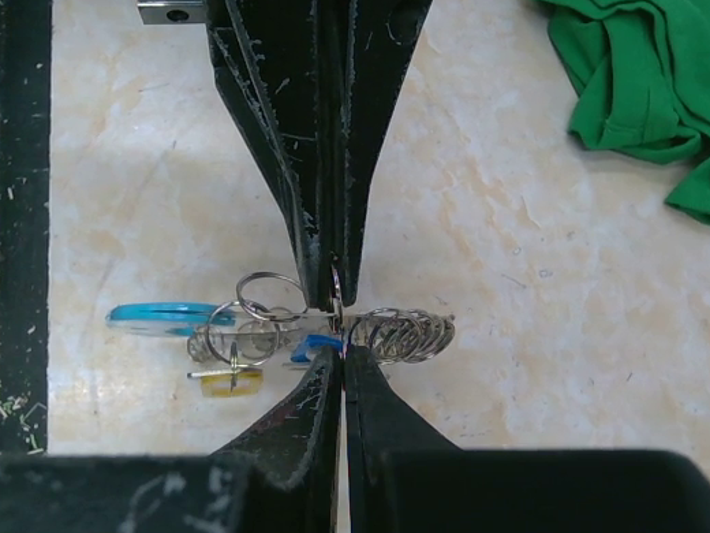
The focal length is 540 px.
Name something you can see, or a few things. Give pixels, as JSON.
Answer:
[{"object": "keyring", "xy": [396, 336]}, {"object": "yellow key", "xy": [227, 381]}]

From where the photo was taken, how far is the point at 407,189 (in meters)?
0.36

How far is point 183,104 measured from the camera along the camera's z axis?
34.3 cm

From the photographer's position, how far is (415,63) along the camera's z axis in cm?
39.2

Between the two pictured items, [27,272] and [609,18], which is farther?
[609,18]

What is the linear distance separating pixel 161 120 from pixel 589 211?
11.87 inches

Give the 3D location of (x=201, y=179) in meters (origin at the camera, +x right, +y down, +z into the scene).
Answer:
(-0.094, -0.053, 0.332)

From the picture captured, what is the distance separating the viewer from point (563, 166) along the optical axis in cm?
39.7

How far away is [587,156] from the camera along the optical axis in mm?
405

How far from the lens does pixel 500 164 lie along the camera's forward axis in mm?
385

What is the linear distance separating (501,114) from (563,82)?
0.07 metres

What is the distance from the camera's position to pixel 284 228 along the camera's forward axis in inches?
13.20

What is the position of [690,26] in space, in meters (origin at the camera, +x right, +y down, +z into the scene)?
(0.238, -0.170, 0.378)

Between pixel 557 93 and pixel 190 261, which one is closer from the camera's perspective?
pixel 190 261

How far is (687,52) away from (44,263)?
1.478 feet

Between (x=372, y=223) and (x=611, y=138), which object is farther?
(x=611, y=138)

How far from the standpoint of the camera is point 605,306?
371 mm

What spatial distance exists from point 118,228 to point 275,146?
0.22 metres
